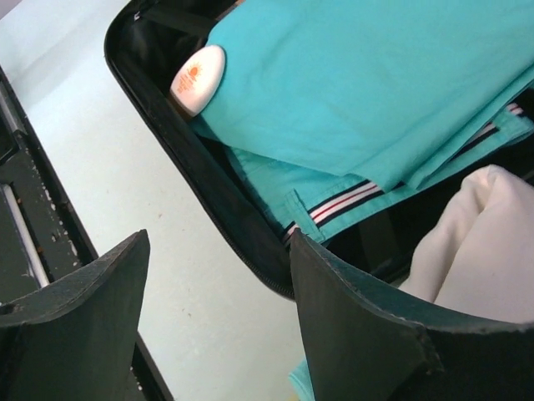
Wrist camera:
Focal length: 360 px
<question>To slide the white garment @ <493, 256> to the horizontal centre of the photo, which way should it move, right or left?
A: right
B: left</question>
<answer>B</answer>
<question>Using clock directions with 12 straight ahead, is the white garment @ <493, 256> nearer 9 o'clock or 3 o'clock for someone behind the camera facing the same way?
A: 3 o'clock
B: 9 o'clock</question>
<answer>A</answer>
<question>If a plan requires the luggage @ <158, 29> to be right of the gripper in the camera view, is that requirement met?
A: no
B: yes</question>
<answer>A</answer>
